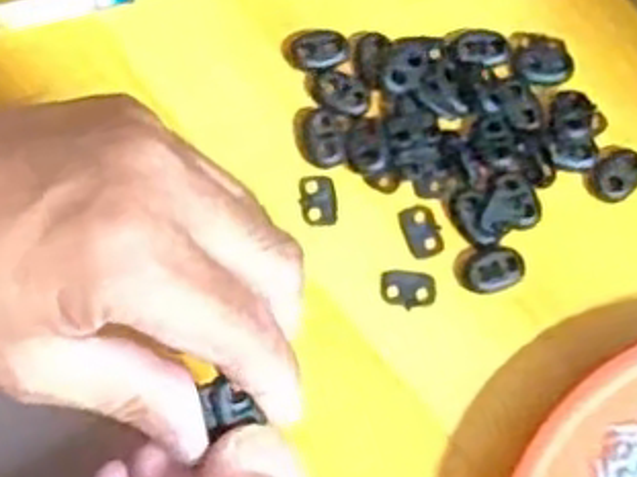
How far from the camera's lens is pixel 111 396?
1.073 ft

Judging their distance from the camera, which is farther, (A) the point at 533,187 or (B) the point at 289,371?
(A) the point at 533,187

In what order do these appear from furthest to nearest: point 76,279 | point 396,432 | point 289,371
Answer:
1. point 396,432
2. point 289,371
3. point 76,279

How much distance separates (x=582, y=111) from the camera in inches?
17.72

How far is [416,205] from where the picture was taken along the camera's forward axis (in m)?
0.436

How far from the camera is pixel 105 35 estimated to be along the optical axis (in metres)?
0.433

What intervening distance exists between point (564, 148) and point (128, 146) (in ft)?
0.643

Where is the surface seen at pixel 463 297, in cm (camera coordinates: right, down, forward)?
(4.9, 2.0, 43.0)

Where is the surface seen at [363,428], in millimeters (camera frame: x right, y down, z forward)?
(14, 64, 415)

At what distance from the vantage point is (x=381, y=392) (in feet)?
1.372

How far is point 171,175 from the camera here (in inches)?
11.94

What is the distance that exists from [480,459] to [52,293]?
0.597 feet

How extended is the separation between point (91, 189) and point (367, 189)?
15.9 centimetres

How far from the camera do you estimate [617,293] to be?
1.445 feet

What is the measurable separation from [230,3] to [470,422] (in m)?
0.172

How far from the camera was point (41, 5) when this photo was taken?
429 mm

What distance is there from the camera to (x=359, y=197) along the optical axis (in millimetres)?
434

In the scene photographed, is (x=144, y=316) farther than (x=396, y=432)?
No

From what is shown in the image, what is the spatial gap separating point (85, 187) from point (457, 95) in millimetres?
187

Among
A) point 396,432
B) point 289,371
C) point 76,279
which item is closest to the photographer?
point 76,279

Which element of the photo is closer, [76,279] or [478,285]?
[76,279]

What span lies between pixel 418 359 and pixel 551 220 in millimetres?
70

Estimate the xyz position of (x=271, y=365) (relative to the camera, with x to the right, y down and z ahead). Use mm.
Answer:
(-13, 34, 325)
